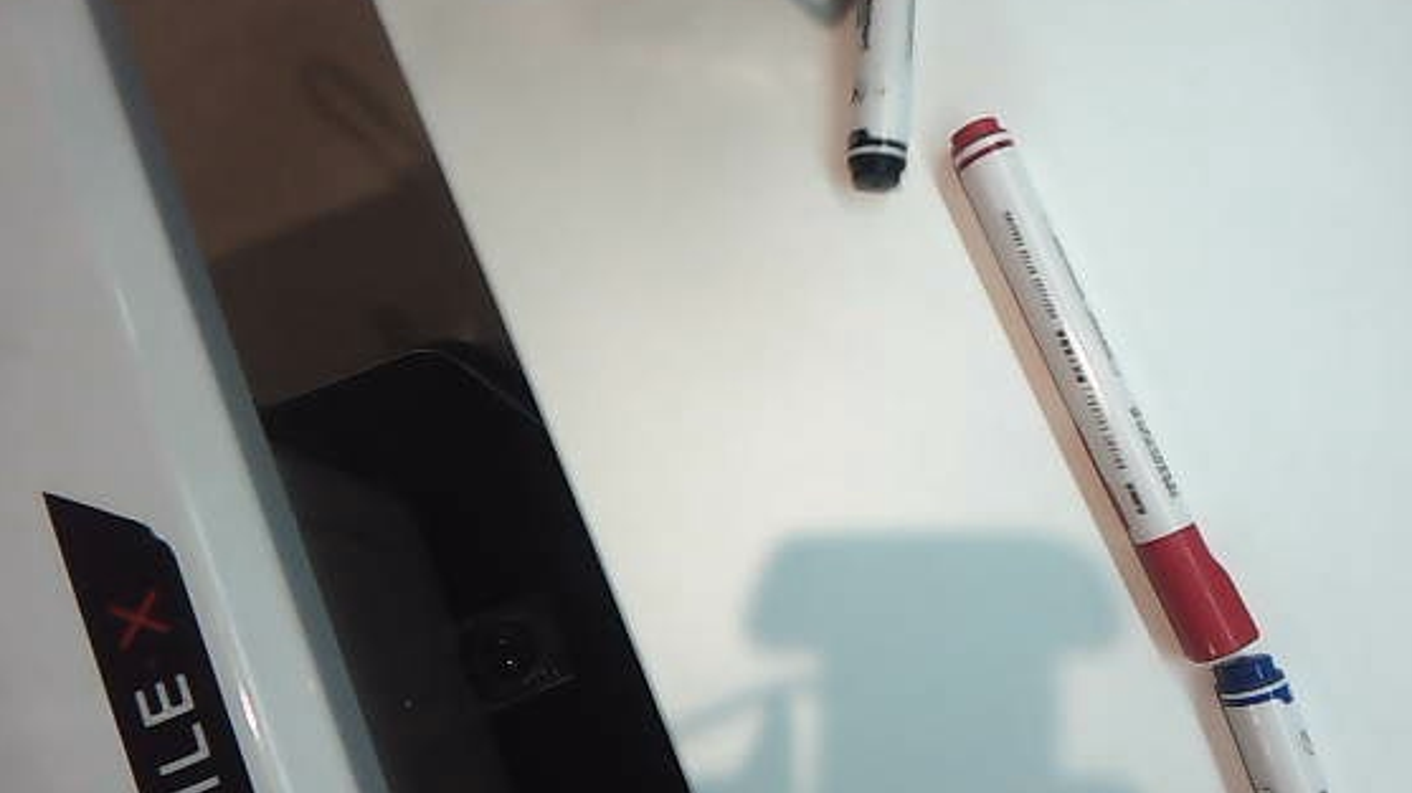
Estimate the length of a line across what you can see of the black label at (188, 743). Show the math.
Physical size: about 2.6 cm
Edges: (131, 762), (232, 729)
Size in pixels = sqrt((232 - 131)^2 + (762 - 729)^2) = 106 px
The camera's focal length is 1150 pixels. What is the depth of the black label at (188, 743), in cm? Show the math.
Depth = focal length * physical size / size in pixels = 1150 * 2.6 / 106 = 28.2 cm
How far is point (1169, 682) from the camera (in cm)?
28.7
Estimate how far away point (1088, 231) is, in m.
0.302
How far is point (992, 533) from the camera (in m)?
0.293
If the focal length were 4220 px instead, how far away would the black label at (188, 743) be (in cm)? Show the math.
Depth = focal length * physical size / size in pixels = 4220 * 2.6 / 106 = 103.5 cm
